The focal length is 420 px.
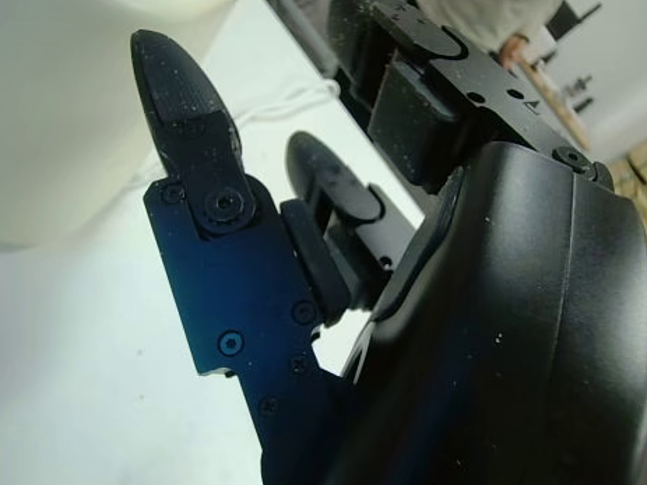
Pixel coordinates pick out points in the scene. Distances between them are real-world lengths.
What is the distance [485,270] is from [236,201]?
1.83 inches

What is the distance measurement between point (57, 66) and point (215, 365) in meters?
0.131

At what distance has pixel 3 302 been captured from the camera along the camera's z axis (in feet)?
0.703

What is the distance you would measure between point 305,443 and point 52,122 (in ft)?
0.522

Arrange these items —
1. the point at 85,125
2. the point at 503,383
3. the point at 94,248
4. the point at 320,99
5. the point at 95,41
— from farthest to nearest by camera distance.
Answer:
the point at 320,99
the point at 94,248
the point at 85,125
the point at 95,41
the point at 503,383

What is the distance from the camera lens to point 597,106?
9.413 ft

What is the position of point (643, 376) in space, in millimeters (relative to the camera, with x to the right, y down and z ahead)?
(43, 18, 53)

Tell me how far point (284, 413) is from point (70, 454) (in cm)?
18.4

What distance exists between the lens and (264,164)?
0.416 m

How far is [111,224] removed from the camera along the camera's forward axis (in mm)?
275

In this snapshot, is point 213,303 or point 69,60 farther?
point 69,60

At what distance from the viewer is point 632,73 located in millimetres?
2738

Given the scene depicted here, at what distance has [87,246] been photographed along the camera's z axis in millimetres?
258

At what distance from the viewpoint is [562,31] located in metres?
2.759

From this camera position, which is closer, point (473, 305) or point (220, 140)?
point (473, 305)

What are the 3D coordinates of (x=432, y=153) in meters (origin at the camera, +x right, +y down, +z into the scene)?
(0.025, -0.020, 0.094)

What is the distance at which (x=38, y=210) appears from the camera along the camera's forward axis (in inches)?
8.07

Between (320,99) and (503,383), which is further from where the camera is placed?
(320,99)

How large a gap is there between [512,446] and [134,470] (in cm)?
21.9

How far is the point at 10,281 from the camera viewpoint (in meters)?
0.222

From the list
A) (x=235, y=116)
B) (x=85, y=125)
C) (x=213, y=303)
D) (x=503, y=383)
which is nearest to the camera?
(x=503, y=383)

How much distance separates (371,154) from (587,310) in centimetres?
52.7

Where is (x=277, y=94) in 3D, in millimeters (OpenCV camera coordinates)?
(-52, -171, 490)
